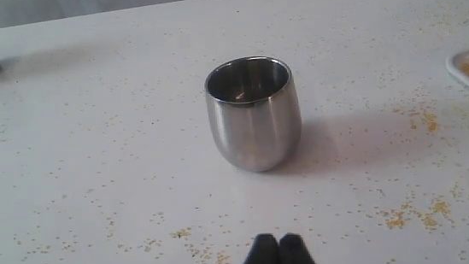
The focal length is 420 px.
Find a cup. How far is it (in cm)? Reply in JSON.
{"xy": [254, 124], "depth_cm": 31.2}
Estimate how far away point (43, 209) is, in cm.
35.1
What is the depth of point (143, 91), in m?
0.471
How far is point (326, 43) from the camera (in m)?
0.510
